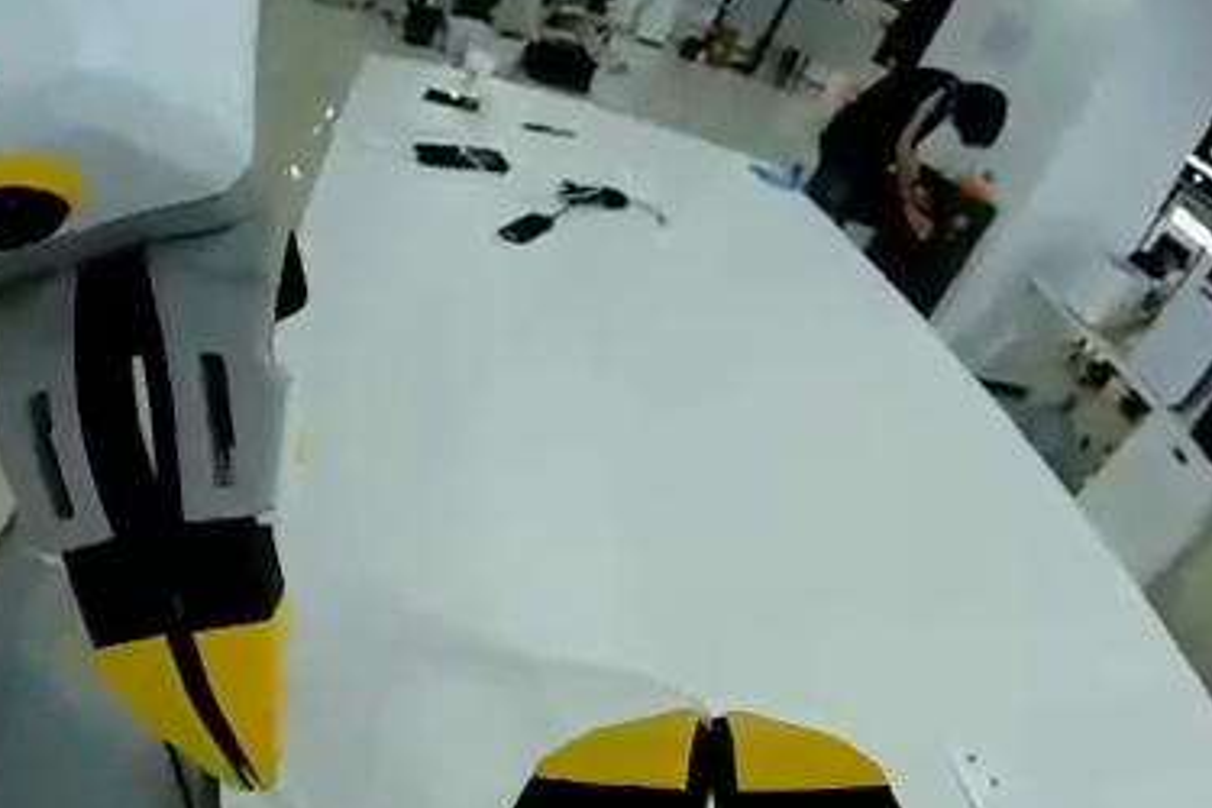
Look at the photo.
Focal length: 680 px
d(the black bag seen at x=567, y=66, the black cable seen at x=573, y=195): 4135 millimetres
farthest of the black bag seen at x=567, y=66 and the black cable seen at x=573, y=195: The black bag
